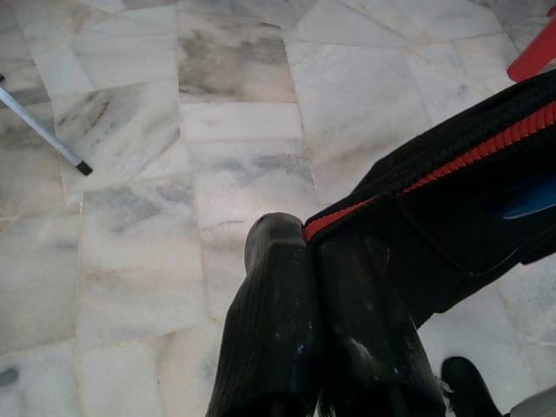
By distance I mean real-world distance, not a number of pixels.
d(pixel (49, 294), pixel (363, 124)) = 0.800 metres
more distant of pixel (154, 77) / pixel (259, 207) = pixel (154, 77)
pixel (363, 124) distance from viewpoint = 0.877 metres
pixel (193, 367)–pixel (259, 207) distance = 0.349 metres
nearer the camera, pixel (49, 294) or pixel (209, 36) = pixel (49, 294)
far object pixel (193, 367) vs pixel (135, 13) = pixel (135, 13)
